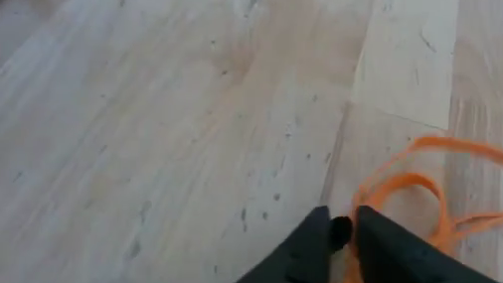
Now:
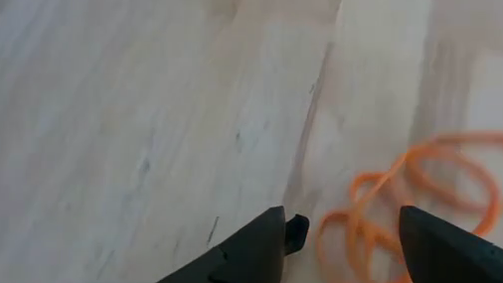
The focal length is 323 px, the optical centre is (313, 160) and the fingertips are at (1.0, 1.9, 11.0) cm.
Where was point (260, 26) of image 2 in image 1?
[273, 85]
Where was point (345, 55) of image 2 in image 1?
[365, 115]
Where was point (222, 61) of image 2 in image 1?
[230, 122]
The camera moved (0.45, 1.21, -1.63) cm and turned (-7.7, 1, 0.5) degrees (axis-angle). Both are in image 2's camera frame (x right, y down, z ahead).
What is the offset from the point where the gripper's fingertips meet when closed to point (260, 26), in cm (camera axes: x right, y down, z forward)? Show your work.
Match in image 1: (273, 85)
Lens distortion: small
With the camera's turn undone = (273, 85) rotated by (7.7, -1, -0.5) degrees = (265, 38)
Parallax in y = 38 - 26 = 12 px
Pixels from centre = 38 - 160 = -122 px
Depth = (focal length * move down - pixels from centre * move ahead) / parallax = (323 * 1.21 - (-122) * (-1.63)) / 12 = (390.83 - 198.86) / 12 = 191.97 / 12 = 16.0 cm
Right of the camera = (x - centre x) * depth / focal length = (260 - 313) * 16.0 / 323 = -2.6 cm
Down from the camera = (y - centre y) * depth / focal length = (26 - 160) * 16.0 / 323 = -6.6 cm
From the fingertips = (right, down, depth) - fingertips = (-2.6, -6.6, 16.0) - (1.0, 1.9, 11.0) = (-3.6, -8.5, 5.0) cm
Between the fingers? no
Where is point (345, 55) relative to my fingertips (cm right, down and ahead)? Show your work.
Match in image 1: (365, 115)
Lens distortion: small
With the camera's turn undone = (365, 115) rotated by (7.7, -1, -0.5) degrees = (360, 69)
Parallax in x = 360 - 345 = 15 px
Pixels from centre = 360 - 313 = 47 px
Depth = (focal length * move right - pixels from centre * move ahead) / parallax = (323 * 0.45 - 47 * (-1.63)) / 15 = (145.35 - (-76.61)) / 15 = 221.96 / 15 = 14.8 cm
Right of the camera = (x - centre x) * depth / focal length = (345 - 313) * 14.8 / 323 = 1.5 cm
Down from the camera = (y - centre y) * depth / focal length = (55 - 160) * 14.8 / 323 = -4.8 cm
From the fingertips = (right, down, depth) - fingertips = (1.5, -4.8, 14.8) - (1.0, 1.9, 11.0) = (0.5, -6.7, 3.8) cm
Between the fingers? no
